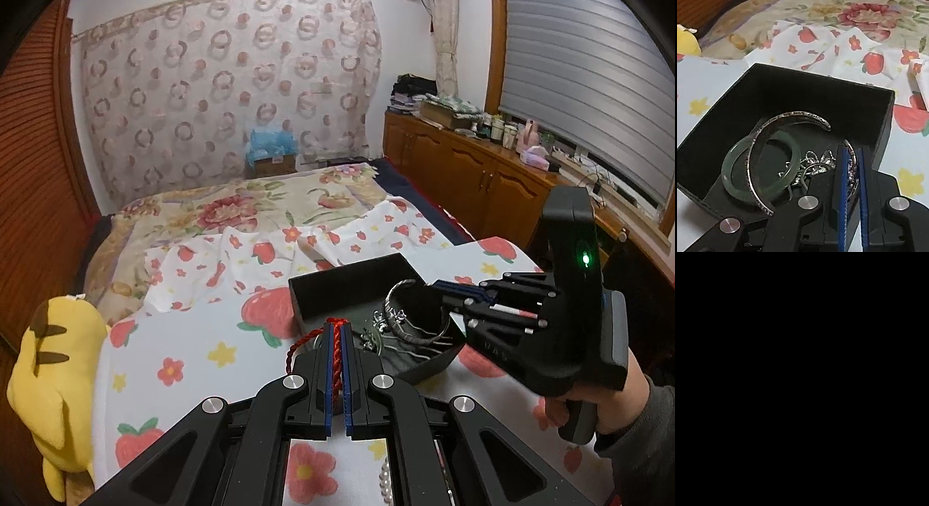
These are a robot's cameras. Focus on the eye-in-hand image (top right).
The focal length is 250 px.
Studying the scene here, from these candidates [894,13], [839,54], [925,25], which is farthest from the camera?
[894,13]

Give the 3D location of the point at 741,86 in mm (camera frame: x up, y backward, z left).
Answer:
(32, -212, 54)

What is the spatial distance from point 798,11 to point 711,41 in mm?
417

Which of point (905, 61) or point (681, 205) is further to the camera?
point (905, 61)

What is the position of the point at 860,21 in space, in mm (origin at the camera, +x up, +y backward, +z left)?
(429, -947, -226)

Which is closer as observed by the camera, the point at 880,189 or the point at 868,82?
the point at 880,189

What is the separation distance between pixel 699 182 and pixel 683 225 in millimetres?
45

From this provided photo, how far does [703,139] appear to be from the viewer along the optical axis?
0.189 metres

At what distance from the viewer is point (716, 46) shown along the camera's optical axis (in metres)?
0.821

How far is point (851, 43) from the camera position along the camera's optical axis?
2.532ft

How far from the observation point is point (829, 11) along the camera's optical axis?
1040 millimetres

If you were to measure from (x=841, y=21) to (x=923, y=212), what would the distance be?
102.1cm

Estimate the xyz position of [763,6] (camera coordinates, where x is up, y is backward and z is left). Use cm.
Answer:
(52.7, -103.4, 19.9)

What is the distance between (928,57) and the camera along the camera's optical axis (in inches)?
25.57

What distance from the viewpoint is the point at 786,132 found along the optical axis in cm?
23.7

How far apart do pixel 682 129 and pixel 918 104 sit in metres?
0.507

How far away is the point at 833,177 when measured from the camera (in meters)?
0.102

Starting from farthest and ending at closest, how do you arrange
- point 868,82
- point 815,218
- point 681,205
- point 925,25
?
1. point 925,25
2. point 868,82
3. point 681,205
4. point 815,218

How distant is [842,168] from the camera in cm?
10.2

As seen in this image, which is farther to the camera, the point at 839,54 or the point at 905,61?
the point at 839,54

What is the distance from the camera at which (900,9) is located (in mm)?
972

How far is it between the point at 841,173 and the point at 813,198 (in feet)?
0.062

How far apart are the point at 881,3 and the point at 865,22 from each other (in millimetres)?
212
